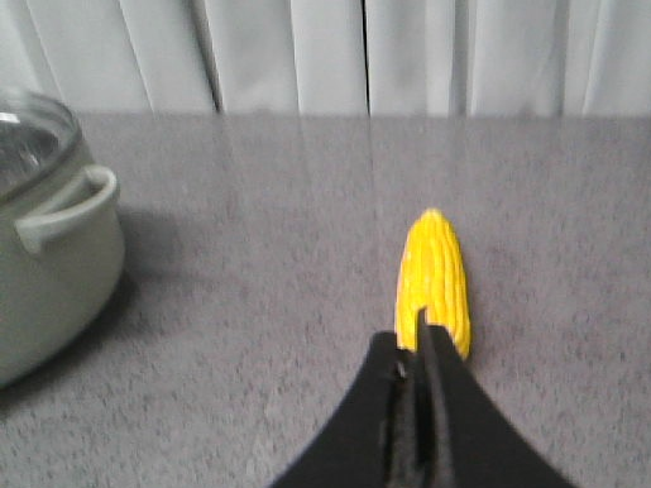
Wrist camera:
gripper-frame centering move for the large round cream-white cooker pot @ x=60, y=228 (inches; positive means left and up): (8.3, -2.9)
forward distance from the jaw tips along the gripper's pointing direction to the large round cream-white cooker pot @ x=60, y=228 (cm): 25.0
